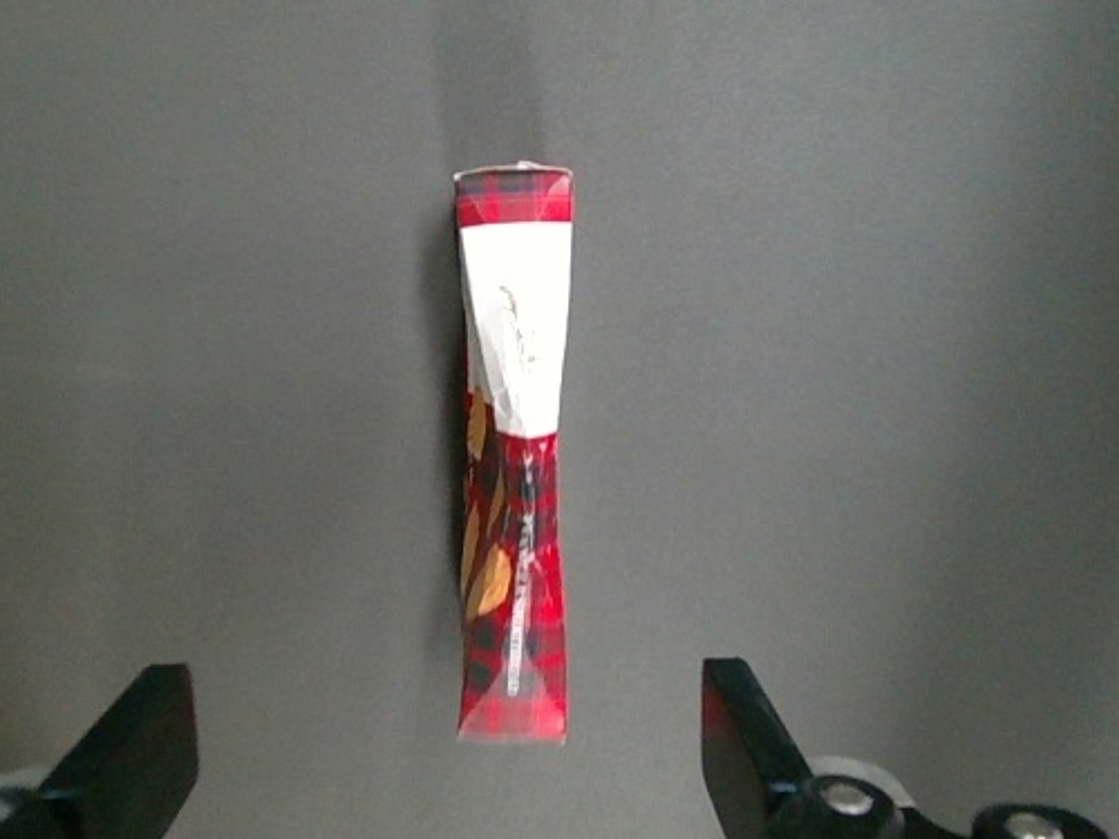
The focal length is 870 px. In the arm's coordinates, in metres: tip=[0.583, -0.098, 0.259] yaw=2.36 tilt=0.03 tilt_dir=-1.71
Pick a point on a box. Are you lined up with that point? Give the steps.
Box: at (515, 462)
Where the gripper would land: (480, 454)
Gap right in the picture ≈ 0.014 m
Gap up in the picture ≈ 0.007 m
Picture right, in the arm's axes = (cos(yaw), sin(yaw)) = (cos(2.36), sin(2.36)) = (-0.710, 0.704)
Picture up, in the arm's axes = (-sin(yaw), cos(yaw)) = (-0.704, -0.710)
Move = gap right × picture right + gap up × picture up = 0.014 × (-0.710, 0.704) + 0.007 × (-0.704, -0.710) = (-0.015, 0.005) m
New position = tip + move = (0.583, -0.098) + (-0.015, 0.005) = (0.568, -0.093) m
Distance to move = √((-0.015)² + 0.005²) = 0.016 m
Lined up (within 0.02 m)? 0.016 < 0.02, so yes
